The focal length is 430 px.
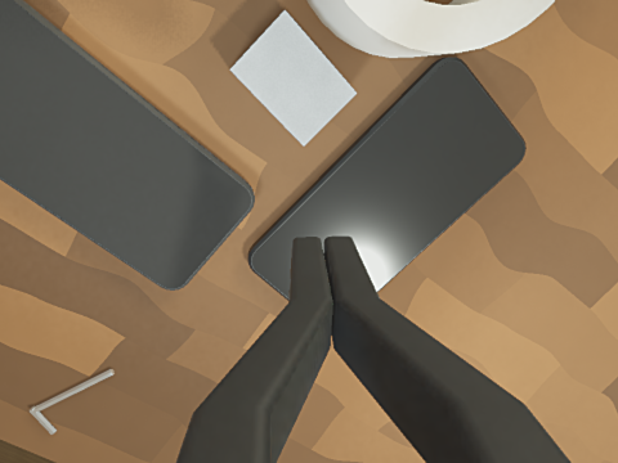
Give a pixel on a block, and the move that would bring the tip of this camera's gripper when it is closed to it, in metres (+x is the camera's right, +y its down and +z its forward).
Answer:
[292, 79], offset (-0.011, -0.075, 0.071)

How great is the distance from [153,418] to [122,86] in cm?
19.6

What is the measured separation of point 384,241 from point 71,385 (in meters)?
0.200

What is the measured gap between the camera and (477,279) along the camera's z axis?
0.267m

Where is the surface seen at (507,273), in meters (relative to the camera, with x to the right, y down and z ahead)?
(0.117, 0.025, 0.269)

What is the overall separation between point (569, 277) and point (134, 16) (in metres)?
0.281

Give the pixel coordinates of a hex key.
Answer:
(62, 396)

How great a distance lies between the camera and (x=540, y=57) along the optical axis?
22.7cm

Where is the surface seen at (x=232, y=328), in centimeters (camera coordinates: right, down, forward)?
(-4.5, 5.7, 25.0)

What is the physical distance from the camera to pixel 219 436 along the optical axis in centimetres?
6.2

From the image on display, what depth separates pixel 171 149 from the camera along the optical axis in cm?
20.2

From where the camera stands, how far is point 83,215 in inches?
8.04

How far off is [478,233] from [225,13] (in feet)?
0.584

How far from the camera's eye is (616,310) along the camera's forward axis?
29.3cm

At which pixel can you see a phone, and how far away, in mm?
(402, 178), 227 mm

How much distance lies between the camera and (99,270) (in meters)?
0.224

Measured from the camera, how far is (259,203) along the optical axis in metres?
0.227
